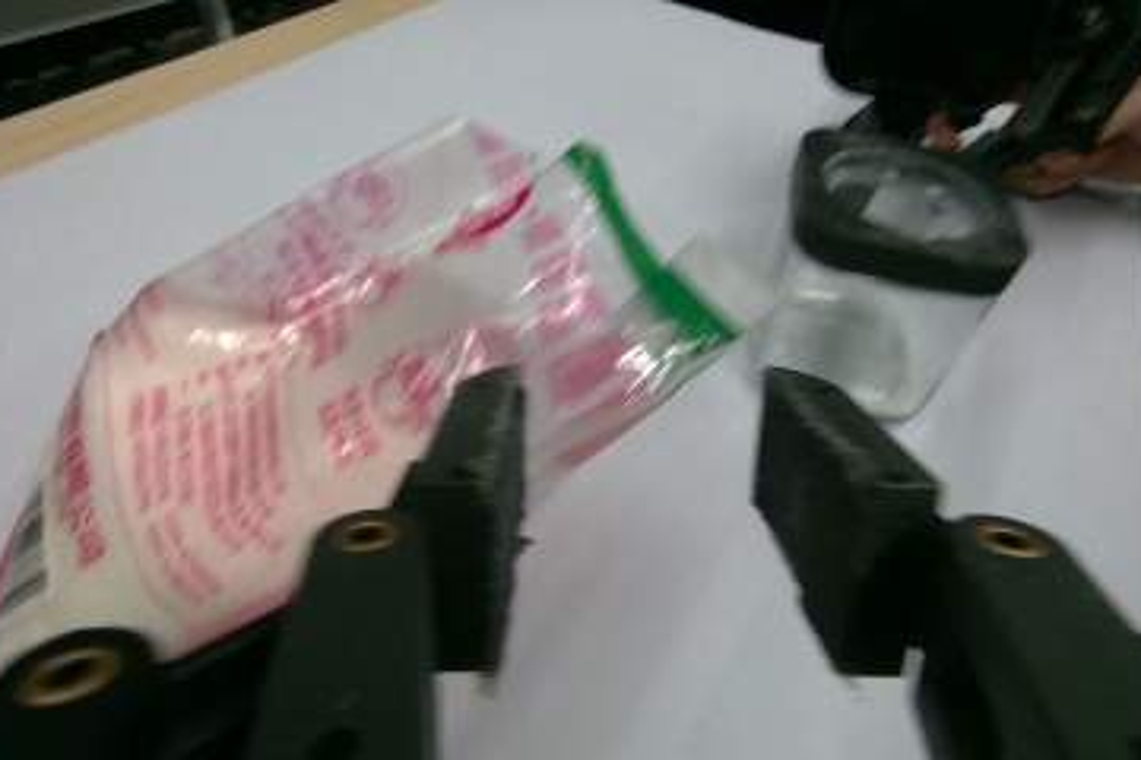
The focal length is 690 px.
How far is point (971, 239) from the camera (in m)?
0.22
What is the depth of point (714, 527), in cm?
23.5
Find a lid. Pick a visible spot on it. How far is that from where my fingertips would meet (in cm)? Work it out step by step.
Where the fingertips would meet: at (642, 425), depth ≈ 11.4 cm
Lid: at (898, 207), depth ≈ 23.2 cm
Forward = object depth − fingertip depth = 23.2 − 11.4 = 11.8 cm
Right of the fingertips ≈ 9.7 cm
Down from the fingertips ≈ -6.6 cm
Total distance = √(forward² + right² + down²) = √(11.8² + 9.7² + (-6.6)²) = 16.6 cm
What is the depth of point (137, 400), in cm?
16.4
